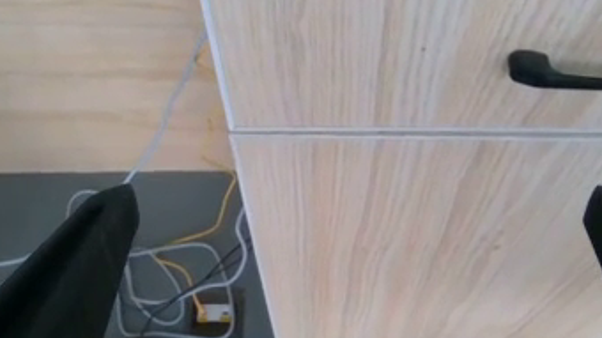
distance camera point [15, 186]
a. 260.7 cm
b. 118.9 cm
b.

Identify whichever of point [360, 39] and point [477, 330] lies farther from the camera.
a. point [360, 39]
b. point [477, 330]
b.

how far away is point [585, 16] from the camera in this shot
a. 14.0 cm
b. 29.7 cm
b.

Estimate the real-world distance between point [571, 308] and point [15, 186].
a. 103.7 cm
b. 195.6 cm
a.

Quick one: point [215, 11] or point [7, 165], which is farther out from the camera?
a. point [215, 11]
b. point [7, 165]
b.

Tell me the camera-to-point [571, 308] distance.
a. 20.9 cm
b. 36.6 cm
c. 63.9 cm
c.

